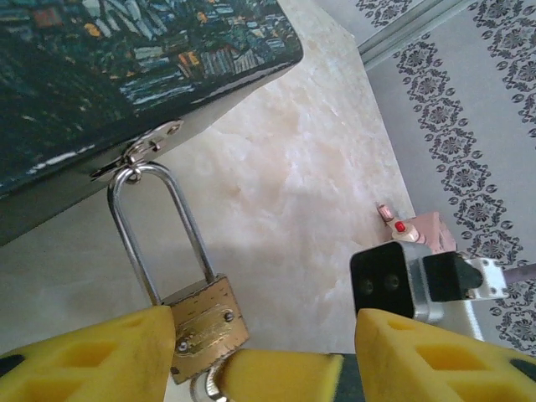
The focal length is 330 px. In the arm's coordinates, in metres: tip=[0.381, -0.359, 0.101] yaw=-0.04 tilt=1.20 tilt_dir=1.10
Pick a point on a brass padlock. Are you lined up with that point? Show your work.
Brass padlock: pixel (201, 322)
Going straight down, the gripper lands at: (193, 337)
Error right in the image ≈ 0.002 m
Error up in the image ≈ 0.005 m
Image right, in the arm's axes = (cos(yaw), sin(yaw)) = (cos(-0.04), sin(-0.04)) = (0.999, -0.040)
Image up, in the arm's axes = (-sin(yaw), cos(yaw)) = (0.040, 0.999)
Move = error right * image right + error up * image up = 0.002 * (0.999, -0.040) + 0.005 * (0.040, 0.999) = (0.002, 0.005) m
Target = tip + move = (0.381, -0.359) + (0.002, 0.005) = (0.383, -0.354) m
Distance to move = sqrt(0.002^2 + 0.005^2) = 0.005 m
Lined up (within 0.02 m)? 0.005 < 0.02, so yes
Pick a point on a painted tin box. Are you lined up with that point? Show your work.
Painted tin box: pixel (126, 75)
Going straight down, the gripper lands at: (193, 337)
Error right in the image ≈ -0.057 m
Error up in the image ≈ 0.052 m
Image right, in the arm's axes = (cos(yaw), sin(yaw)) = (cos(-0.04), sin(-0.04)) = (0.999, -0.040)
Image up, in the arm's axes = (-sin(yaw), cos(yaw)) = (0.040, 0.999)
Move = error right * image right + error up * image up = -0.057 * (0.999, -0.040) + 0.052 * (0.040, 0.999) = (-0.055, 0.054) m
Target = tip + move = (0.381, -0.359) + (-0.055, 0.054) = (0.326, -0.305) m
Distance to move = sqrt((-0.055)^2 + 0.054^2) = 0.077 m
Lined up (within 0.02 m)? 0.077 >= 0.02, so no
